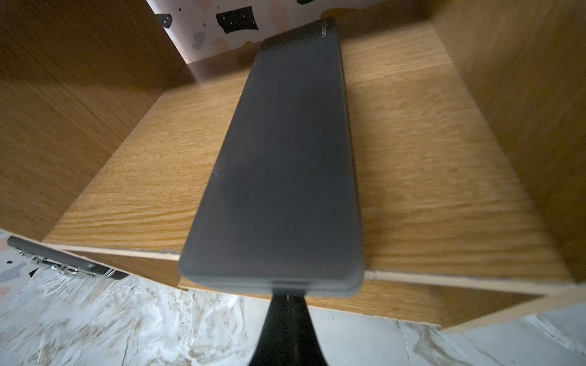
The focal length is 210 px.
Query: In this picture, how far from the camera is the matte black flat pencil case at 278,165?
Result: 9 centimeters
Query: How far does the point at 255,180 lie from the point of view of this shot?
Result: 9 centimeters
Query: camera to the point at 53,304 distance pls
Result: 36 centimeters
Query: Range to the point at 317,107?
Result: 11 centimeters
